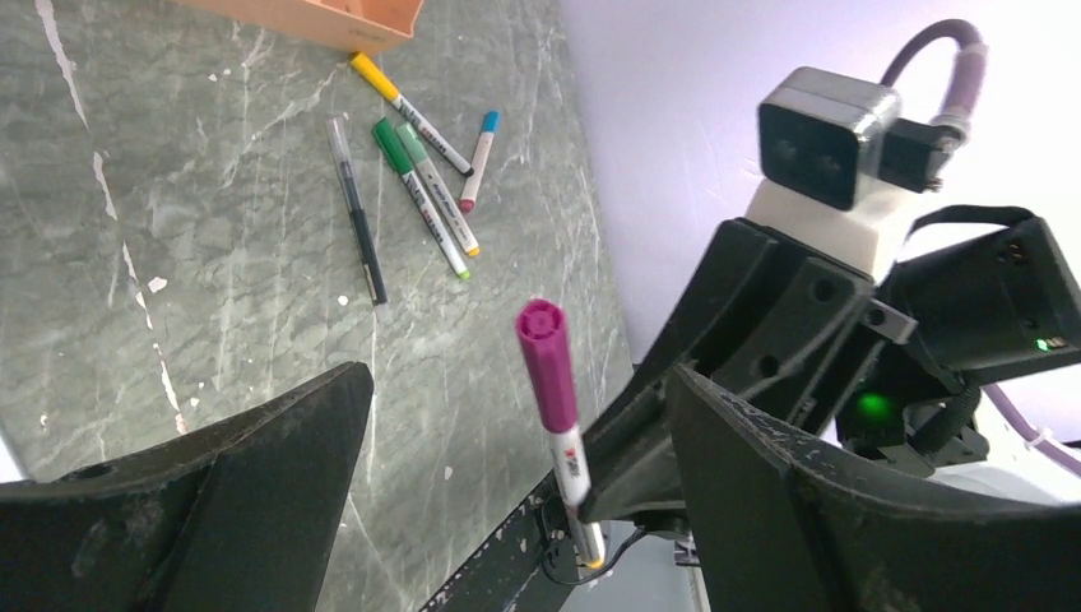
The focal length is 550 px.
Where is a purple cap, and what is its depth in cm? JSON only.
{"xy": [542, 319], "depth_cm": 13.1}
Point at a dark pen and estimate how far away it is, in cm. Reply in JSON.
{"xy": [335, 124], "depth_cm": 36.1}
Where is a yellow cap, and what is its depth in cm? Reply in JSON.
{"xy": [362, 63], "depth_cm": 39.0}
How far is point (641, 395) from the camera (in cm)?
19.8
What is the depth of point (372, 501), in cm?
36.2
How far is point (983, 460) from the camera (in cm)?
31.1
